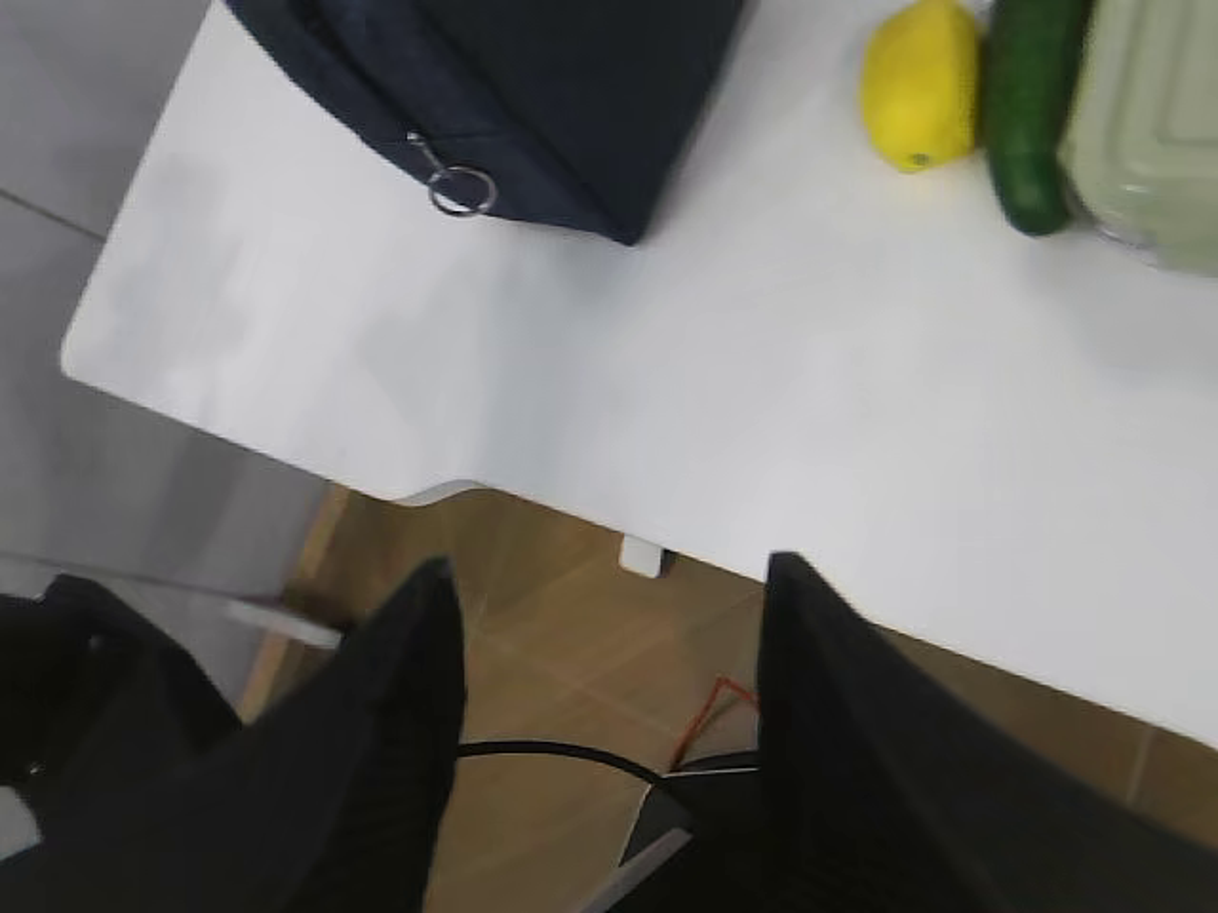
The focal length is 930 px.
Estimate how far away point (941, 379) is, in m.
0.34
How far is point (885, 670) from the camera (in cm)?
9.0
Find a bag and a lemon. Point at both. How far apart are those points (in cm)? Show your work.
Bag: pixel (547, 113), depth ≈ 37.8 cm
Lemon: pixel (923, 56), depth ≈ 34.8 cm
Gap in the image plane ≈ 14.2 cm
Depth gap = 37.8 - 34.8 = 3.0 cm
Total distance = √(gap in the image plane² + depth gap²) = √(14.2² + 3.0²) = 14.5 cm
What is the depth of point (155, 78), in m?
1.21
